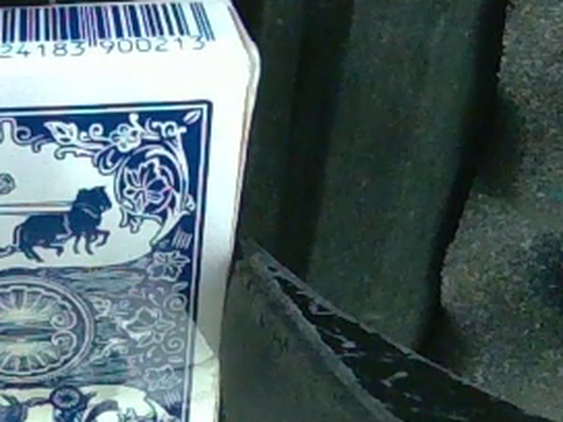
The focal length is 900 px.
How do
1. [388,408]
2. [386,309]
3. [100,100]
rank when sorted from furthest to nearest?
[386,309]
[100,100]
[388,408]

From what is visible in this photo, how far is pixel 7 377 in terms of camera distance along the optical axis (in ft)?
0.458

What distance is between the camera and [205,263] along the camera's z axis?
133 mm

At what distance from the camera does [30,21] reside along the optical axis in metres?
0.116

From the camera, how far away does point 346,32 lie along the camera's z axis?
145 mm

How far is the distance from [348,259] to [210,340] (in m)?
0.040

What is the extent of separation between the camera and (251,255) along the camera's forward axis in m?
0.133

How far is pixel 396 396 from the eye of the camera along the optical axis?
8.8 cm

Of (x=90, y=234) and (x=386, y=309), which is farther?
(x=386, y=309)

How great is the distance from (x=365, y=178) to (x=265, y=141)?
18 millimetres

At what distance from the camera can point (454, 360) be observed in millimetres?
200

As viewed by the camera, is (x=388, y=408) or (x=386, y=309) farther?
(x=386, y=309)

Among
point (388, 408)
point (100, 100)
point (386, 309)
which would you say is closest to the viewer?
point (388, 408)

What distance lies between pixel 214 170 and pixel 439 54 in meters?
0.050

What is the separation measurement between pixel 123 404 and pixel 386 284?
0.058 metres

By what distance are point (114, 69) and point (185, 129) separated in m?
0.013

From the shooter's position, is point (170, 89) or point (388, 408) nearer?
point (388, 408)

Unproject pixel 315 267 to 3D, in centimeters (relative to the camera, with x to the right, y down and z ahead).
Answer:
(0.5, 1.0, 17.3)

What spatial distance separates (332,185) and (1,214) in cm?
6.3

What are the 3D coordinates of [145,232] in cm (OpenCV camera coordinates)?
(-1.9, 0.3, 12.8)

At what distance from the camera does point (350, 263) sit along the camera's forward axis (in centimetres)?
17.4

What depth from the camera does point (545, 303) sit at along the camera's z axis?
7.27 inches

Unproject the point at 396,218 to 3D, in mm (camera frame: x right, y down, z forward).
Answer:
(20, 1, 172)
